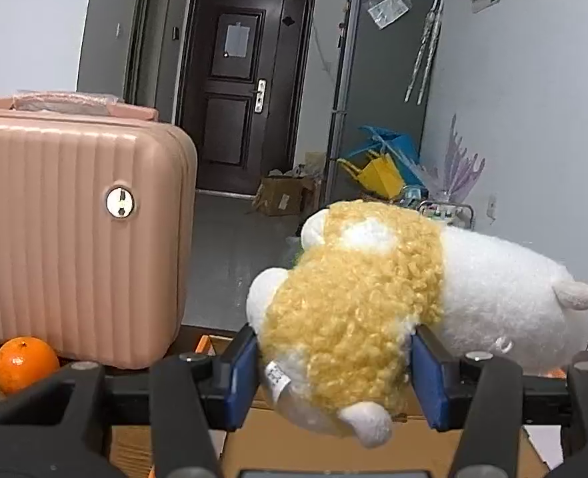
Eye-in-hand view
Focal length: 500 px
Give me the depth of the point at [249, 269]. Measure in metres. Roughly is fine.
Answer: 3.07 m.
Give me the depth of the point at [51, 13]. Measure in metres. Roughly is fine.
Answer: 2.26 m.
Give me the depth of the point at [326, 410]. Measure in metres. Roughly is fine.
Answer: 0.13 m.
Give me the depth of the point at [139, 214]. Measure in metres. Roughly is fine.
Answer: 0.41 m.
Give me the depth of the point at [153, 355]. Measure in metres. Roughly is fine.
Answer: 0.45 m.
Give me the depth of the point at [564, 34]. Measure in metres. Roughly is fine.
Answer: 1.28 m.
